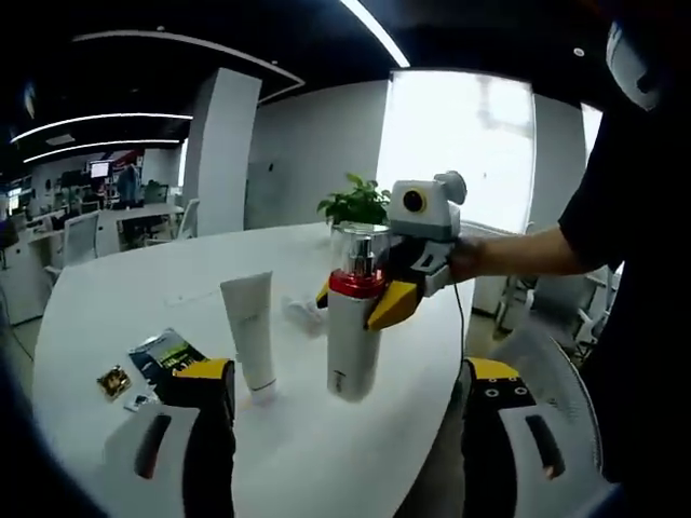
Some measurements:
Query: distance the spot at pixel (159, 199) and the pump bottle at (355, 324)
Result: roughly 388 cm
Query: distance the spot at pixel (377, 162) and the spot at pixel (431, 171)
Result: roughly 65 cm
Query: distance the spot at pixel (253, 350) and the spot at pixel (464, 209)
Result: roughly 243 cm
Query: distance the spot at pixel (374, 285) and the spot at pixel (248, 195)
Result: roughly 413 cm
Query: distance from camera to the spot at pixel (377, 162)?
Result: roughly 252 cm
Query: distance from camera to the spot at pixel (431, 171)?
Result: roughly 227 cm
Query: For the spot at pixel (159, 199) and the pump bottle at (355, 324), which is farther from the camera?
Result: the spot at pixel (159, 199)
